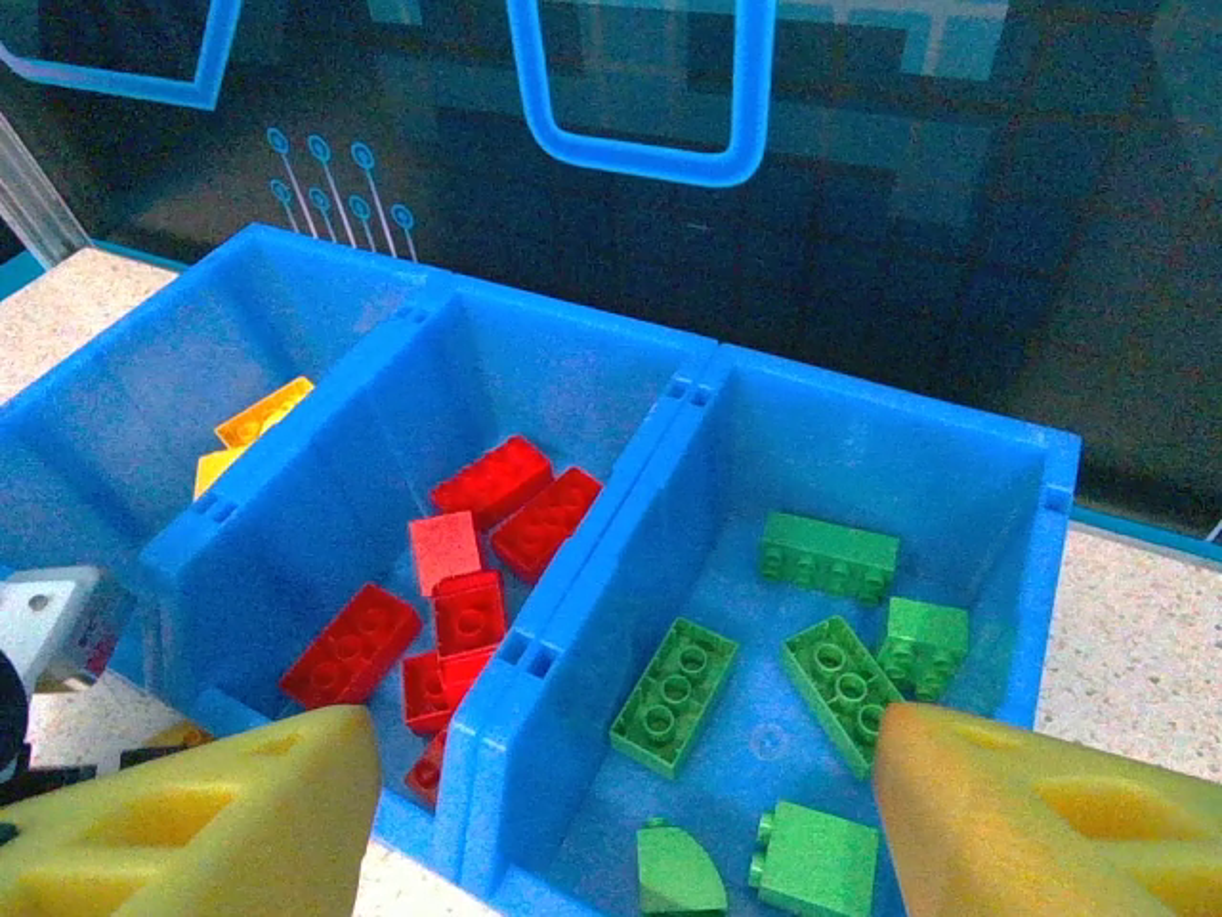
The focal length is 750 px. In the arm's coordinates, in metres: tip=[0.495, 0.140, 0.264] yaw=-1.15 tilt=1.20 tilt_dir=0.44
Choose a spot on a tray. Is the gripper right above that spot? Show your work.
Tray: at (573, 612)
Where the gripper would land: below the image
Offset right in the image: about -0.025 m
Offset up in the image: about 0.100 m
Image right, in the arm's axes = (cos(yaw), sin(yaw)) = (cos(-1.15), sin(-1.15)) = (0.408, -0.913)
Image up, in the arm's axes = (-sin(yaw), cos(yaw)) = (0.913, 0.408)
Move = offset right * image right + offset up * image up = -0.025 * (0.408, -0.913) + 0.100 * (0.913, 0.408) = (0.081, 0.064) m
Goal = tip + move = (0.495, 0.140) + (0.081, 0.064) = (0.576, 0.204) m
Distance to move = sqrt(0.081^2 + 0.064^2) = 0.103 m
Lined up (within 0.02 m)? 0.103 >= 0.02, so no
